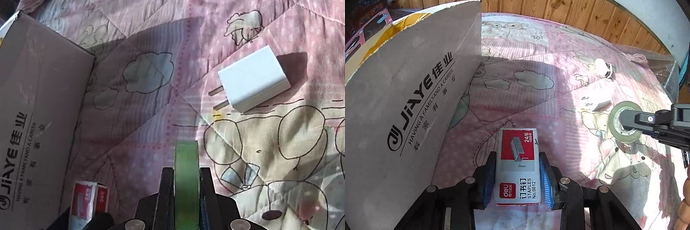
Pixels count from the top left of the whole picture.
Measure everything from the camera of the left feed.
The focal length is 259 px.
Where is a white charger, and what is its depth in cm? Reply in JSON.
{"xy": [253, 84], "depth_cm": 16.5}
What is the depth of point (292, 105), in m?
0.162
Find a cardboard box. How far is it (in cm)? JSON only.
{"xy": [18, 124], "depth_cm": 22.6}
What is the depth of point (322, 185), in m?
0.135
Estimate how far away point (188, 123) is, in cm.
20.6
